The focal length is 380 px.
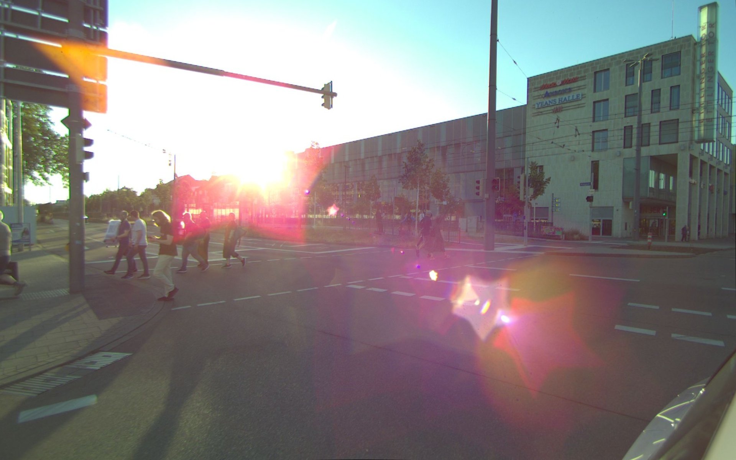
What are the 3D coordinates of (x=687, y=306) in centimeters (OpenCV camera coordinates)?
(552, 132, 647)

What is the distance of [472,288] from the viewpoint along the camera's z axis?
8080mm

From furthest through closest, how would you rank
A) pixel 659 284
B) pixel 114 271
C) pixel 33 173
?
1. pixel 33 173
2. pixel 114 271
3. pixel 659 284

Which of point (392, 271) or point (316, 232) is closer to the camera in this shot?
point (392, 271)

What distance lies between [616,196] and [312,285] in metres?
48.0

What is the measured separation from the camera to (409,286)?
8459 mm

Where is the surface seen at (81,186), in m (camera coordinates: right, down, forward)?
(-6.15, -0.82, 8.30)

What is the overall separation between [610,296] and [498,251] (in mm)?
8932

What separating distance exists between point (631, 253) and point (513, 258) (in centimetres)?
561

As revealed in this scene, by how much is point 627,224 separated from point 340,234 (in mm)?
38225

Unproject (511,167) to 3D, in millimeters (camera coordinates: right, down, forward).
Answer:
(21813, -8161, 55902)

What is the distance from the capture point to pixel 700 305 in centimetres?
653

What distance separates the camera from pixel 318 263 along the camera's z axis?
41.3 ft

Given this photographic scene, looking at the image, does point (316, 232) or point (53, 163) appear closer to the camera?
point (316, 232)

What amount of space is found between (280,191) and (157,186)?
18.1 m

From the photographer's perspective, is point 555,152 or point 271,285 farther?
point 555,152

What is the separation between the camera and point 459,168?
2409 inches

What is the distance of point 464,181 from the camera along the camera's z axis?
60452 millimetres

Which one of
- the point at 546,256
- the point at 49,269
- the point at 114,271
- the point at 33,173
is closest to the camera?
the point at 114,271

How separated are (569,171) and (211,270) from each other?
49.3 meters

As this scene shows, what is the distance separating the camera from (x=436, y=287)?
325 inches

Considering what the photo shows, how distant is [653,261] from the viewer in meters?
12.8

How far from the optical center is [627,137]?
44.2 meters
